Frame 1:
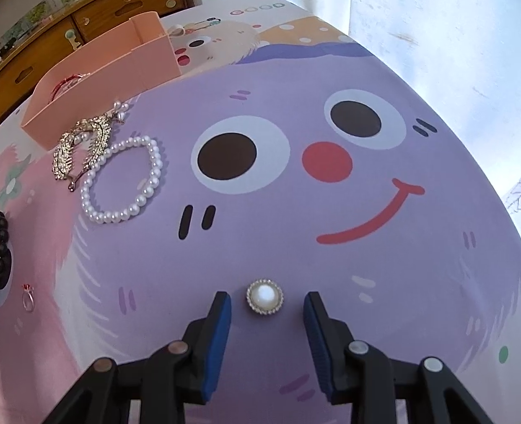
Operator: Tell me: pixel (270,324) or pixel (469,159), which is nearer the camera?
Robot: Pixel (270,324)
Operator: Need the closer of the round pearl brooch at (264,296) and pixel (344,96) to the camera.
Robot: The round pearl brooch at (264,296)
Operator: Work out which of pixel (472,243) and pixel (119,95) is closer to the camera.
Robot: Pixel (472,243)
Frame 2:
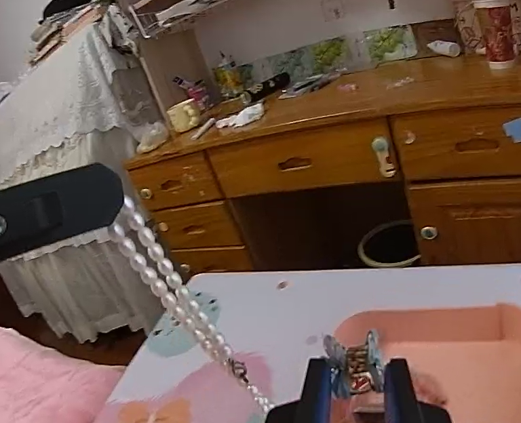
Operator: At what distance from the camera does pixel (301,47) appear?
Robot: Approx. 136.1 centimetres
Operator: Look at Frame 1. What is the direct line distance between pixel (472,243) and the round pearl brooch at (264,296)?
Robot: Approx. 14.5 centimetres
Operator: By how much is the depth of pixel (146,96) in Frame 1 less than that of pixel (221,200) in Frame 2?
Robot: 94.6 centimetres
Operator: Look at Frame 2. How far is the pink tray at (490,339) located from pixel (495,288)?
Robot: Approx. 7.6 centimetres
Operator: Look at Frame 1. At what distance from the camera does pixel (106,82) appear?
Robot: Approx. 18.4 centimetres
